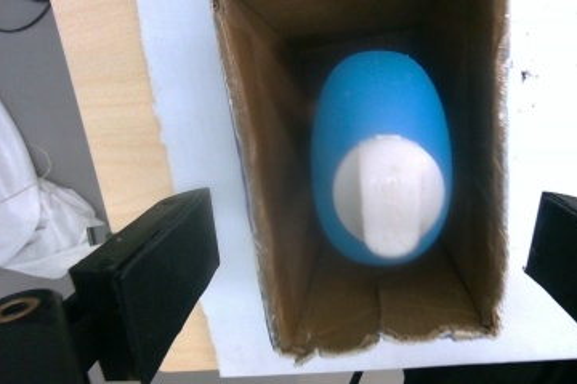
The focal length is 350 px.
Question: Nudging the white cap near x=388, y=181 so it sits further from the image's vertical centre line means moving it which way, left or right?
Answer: Right

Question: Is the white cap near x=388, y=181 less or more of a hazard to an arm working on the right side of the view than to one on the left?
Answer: More

